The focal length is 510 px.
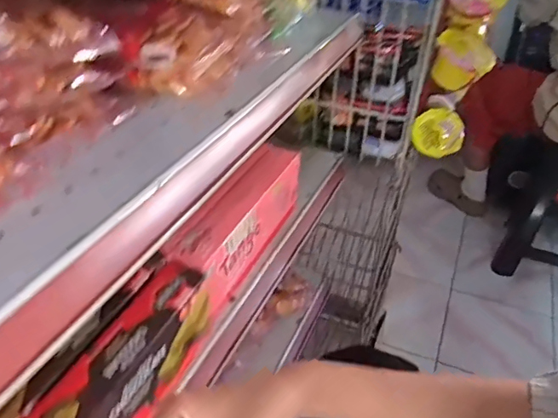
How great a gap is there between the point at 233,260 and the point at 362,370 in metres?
0.18

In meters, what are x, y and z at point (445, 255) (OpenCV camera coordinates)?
(0.546, 0.154, 1.622)

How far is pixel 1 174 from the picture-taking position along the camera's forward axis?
0.29m

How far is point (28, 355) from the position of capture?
9.80 inches

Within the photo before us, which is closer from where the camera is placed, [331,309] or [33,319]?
[33,319]

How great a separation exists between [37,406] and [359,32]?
1.736ft

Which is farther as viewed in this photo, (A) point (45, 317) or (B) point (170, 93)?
(B) point (170, 93)

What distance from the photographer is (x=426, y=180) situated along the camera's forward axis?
6.082 ft

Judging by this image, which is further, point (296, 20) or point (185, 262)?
point (296, 20)

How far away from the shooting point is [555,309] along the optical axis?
1.42 meters

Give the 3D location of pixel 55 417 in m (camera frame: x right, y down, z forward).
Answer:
(-0.137, 0.129, 0.315)

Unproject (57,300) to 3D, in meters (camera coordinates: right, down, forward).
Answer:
(-0.112, 0.047, 0.261)

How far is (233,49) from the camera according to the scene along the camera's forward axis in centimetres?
43.6

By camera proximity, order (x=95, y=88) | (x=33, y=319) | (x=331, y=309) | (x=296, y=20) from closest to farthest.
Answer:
(x=33, y=319)
(x=95, y=88)
(x=296, y=20)
(x=331, y=309)

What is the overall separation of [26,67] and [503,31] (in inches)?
69.07

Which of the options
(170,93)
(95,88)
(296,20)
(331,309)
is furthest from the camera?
(331,309)

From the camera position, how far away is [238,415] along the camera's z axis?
31.2cm

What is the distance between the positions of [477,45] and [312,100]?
245 mm

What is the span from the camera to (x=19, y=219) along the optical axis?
11.00 inches

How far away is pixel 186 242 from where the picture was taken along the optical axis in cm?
44.9

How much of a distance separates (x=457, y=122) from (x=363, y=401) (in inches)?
17.47

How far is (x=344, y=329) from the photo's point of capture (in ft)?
3.98

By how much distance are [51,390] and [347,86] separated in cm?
55.9
